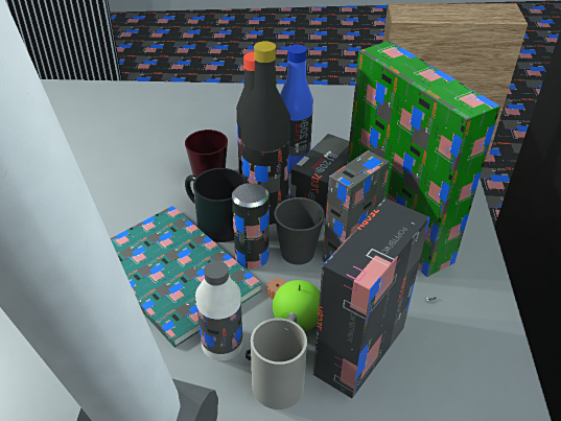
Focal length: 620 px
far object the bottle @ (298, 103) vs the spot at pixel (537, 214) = The spot at pixel (537, 214)
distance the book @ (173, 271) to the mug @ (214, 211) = 11 centimeters
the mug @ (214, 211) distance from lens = 96 centimeters
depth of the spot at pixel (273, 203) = 101 centimeters
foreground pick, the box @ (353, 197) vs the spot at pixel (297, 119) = The box @ (353, 197)
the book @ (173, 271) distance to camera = 93 centimeters
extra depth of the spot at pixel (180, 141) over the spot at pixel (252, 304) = 31 centimeters
